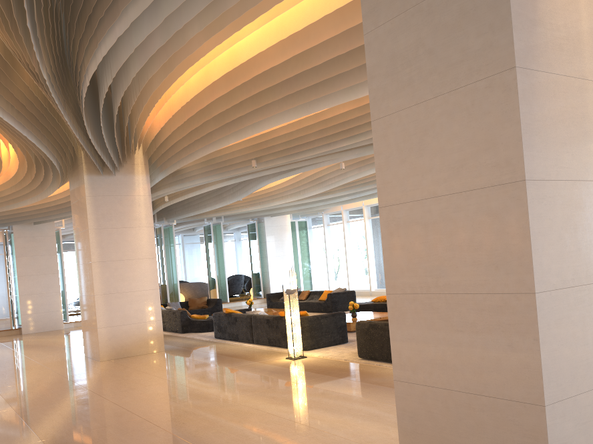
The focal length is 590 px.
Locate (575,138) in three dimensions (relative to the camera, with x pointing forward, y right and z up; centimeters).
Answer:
(351, 167, 50)

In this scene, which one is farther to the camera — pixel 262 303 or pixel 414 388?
pixel 262 303

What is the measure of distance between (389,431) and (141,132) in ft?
25.7

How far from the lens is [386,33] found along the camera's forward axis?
414 cm

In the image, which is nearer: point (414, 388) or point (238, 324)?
point (414, 388)

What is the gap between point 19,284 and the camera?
63.4 feet

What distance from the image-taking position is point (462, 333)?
3.62 m

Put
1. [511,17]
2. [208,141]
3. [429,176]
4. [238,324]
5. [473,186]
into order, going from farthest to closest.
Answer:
[238,324], [208,141], [429,176], [473,186], [511,17]

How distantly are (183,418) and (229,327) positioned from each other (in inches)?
244

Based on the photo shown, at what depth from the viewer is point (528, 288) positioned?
10.5ft

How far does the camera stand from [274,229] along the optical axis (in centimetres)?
2461

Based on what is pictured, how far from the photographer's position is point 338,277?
2471cm

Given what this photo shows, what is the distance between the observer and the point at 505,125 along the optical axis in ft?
10.9

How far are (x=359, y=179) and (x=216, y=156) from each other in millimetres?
5922

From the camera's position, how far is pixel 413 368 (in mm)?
4004

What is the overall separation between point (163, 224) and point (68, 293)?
25.9 feet

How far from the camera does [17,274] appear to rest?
19349 mm

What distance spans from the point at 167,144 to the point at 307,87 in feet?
12.8

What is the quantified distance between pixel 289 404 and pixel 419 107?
377cm

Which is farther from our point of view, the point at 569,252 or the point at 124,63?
the point at 124,63

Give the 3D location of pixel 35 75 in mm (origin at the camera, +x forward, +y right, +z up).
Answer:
(6644, -2811, 1570)

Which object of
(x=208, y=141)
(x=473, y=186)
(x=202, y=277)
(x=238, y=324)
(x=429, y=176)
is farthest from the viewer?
(x=202, y=277)

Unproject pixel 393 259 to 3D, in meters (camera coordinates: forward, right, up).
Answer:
(4.14, 0.69, -0.27)
